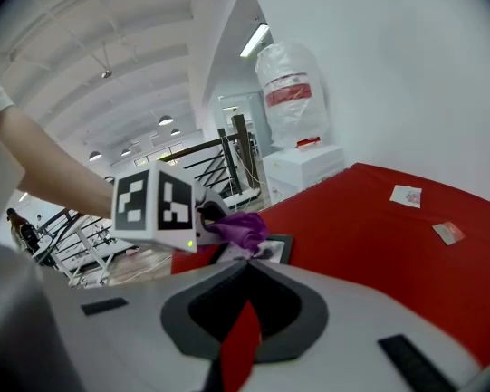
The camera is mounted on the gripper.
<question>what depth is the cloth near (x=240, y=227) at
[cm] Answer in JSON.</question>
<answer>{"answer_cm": 22}</answer>
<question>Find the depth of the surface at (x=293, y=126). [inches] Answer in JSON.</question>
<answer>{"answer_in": 19}</answer>
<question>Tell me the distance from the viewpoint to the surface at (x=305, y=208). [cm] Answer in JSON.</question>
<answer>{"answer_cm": 36}</answer>
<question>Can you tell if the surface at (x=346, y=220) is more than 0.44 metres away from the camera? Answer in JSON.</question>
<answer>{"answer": false}</answer>
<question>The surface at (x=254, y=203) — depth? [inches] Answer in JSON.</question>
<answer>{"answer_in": 83}</answer>
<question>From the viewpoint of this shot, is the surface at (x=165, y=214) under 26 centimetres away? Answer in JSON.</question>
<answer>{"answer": true}</answer>
